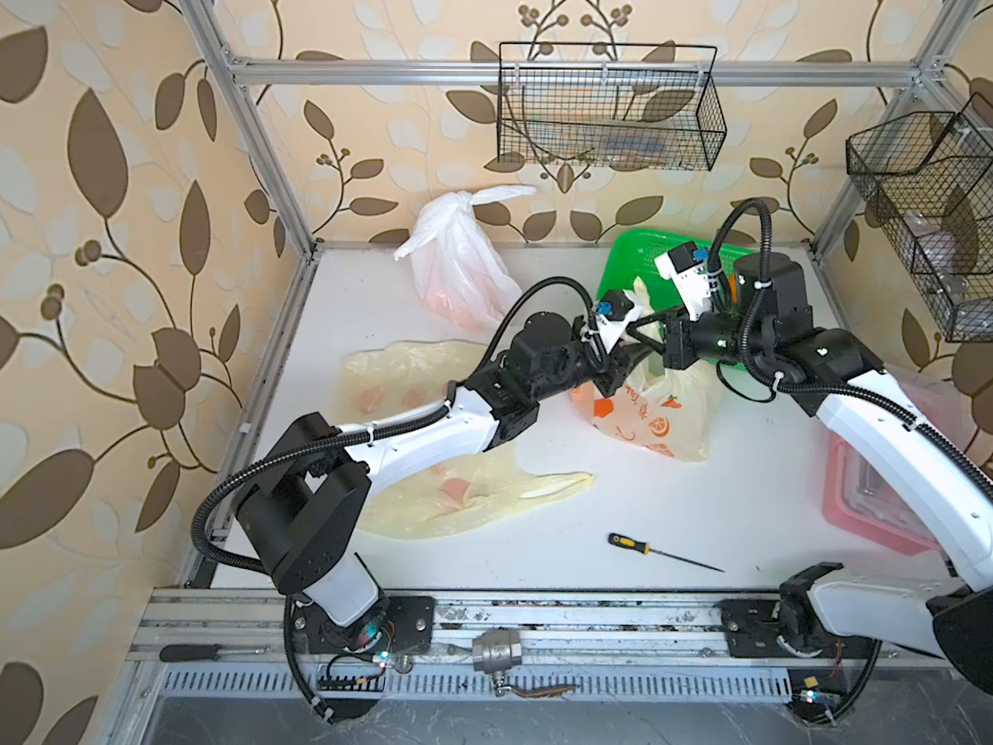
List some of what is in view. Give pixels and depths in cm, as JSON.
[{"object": "white plastic bag", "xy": [464, 279], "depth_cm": 100.2}, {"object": "yellow black screwdriver", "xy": [626, 542], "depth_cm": 82.0}, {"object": "metal cylinder fitting", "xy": [497, 650], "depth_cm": 70.0}, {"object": "pink plastic box", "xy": [853, 501], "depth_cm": 78.6}, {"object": "black handled tool on rail", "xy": [202, 652], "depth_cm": 73.0}]
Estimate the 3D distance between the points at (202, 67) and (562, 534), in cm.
96.7
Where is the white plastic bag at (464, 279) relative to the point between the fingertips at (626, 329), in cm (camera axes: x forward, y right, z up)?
27.0, -25.4, 7.8
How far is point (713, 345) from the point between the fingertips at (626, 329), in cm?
13.2
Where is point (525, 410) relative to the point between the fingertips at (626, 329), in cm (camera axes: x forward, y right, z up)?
-10.2, -13.7, -9.0
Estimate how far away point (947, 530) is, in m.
0.438
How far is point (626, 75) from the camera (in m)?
0.922
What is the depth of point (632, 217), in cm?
120.9
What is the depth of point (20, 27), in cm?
58.2
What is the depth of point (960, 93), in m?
0.870
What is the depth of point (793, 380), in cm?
52.5
